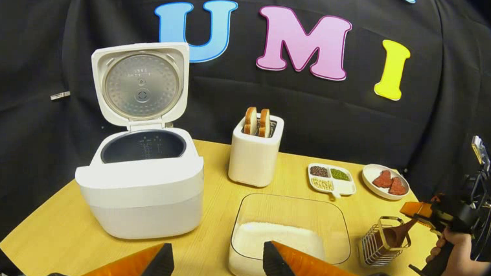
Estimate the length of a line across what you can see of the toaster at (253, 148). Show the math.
Actual span ~ 12.0 cm
Edges: (231, 145), (277, 153)
Span in pixels = sqrt((277 - 231)**2 + (153 - 145)**2) = 47 px
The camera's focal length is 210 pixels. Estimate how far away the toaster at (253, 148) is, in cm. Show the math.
Depth = focal length * actual span / span in pixels = 210 * 12.0 / 47 = 53.6 cm
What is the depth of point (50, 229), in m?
0.349
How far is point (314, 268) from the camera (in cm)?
9.5
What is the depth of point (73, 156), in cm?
88.2
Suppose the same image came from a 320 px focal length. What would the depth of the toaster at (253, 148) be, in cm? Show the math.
Depth = focal length * actual span / span in pixels = 320 * 12.0 / 47 = 81.7 cm
